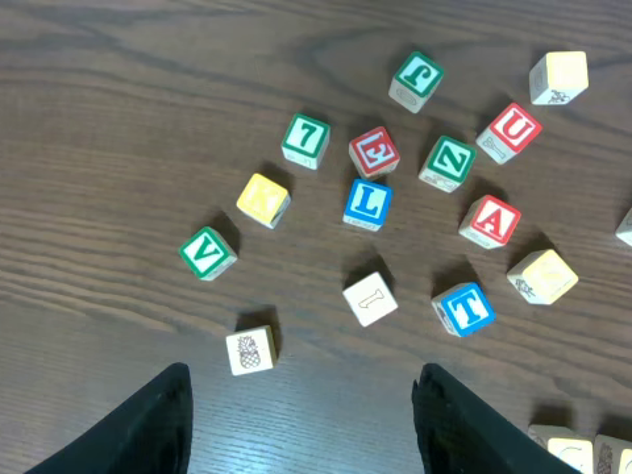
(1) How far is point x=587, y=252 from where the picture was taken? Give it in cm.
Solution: About 34.7 cm
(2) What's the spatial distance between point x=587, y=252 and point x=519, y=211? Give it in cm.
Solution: About 6.2 cm
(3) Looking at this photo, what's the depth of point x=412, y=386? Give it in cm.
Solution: About 33.6 cm
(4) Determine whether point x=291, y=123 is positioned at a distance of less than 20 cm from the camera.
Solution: No
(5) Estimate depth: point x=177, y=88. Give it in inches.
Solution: About 14.7 in
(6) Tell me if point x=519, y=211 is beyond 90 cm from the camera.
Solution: No
